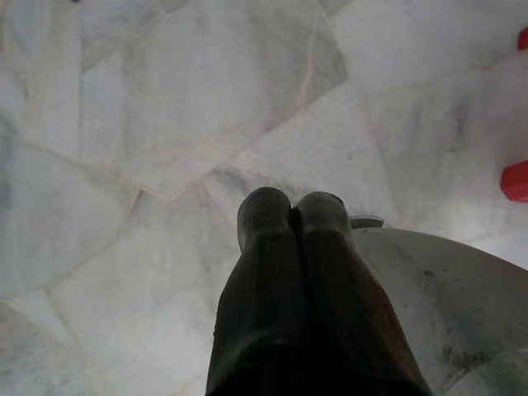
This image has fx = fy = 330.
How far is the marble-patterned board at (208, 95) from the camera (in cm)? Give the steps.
Real span: about 32.2 cm
Edge pixels: (159, 22), (243, 147)
Span in pixels = sqrt((243 - 159)^2 + (147 - 22)^2) = 151 px
Depth = focal length * real span / span in pixels = 330 * 32.2 / 151 = 70.4 cm
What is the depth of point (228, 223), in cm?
65.9
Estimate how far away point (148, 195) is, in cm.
67.4
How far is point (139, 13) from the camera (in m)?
0.70
